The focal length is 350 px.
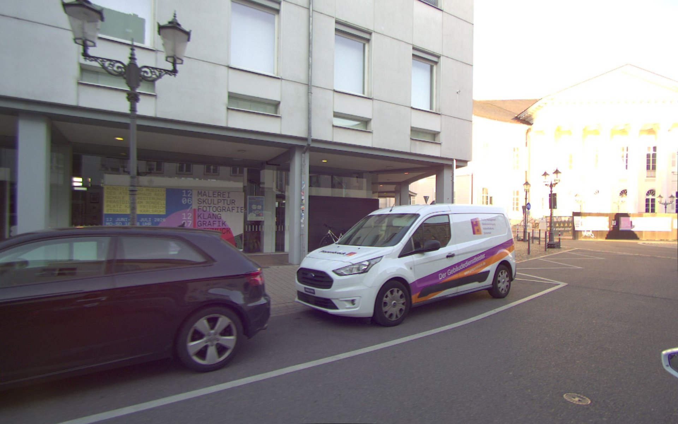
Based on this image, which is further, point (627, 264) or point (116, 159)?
point (116, 159)

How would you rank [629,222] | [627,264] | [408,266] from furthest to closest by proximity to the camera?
[629,222] → [627,264] → [408,266]

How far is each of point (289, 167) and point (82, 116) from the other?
205 inches

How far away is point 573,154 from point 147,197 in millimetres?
43964

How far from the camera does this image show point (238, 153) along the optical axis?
39.7ft

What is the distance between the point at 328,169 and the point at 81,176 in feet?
42.2

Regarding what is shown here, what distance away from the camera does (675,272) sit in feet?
31.4

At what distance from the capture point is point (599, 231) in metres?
34.3

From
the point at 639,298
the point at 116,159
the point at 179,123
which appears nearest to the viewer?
the point at 639,298

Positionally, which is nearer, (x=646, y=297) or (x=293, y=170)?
(x=646, y=297)

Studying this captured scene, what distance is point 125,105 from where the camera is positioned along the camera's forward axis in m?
4.98

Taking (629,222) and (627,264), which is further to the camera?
(629,222)

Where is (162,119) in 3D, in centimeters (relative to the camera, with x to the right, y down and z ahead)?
(-438, -222, 852)

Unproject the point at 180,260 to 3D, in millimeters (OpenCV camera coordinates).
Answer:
(-1735, 472, 3750)

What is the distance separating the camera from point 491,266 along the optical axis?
661 centimetres

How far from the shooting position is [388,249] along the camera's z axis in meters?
5.08

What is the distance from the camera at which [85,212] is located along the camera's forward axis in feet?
50.2

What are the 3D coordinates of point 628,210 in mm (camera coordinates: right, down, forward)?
(28803, -448, 34872)

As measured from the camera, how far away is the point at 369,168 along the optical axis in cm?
1520

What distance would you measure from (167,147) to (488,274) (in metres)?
9.97

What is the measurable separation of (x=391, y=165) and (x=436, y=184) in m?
1.99

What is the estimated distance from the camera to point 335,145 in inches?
436

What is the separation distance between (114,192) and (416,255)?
9620 millimetres
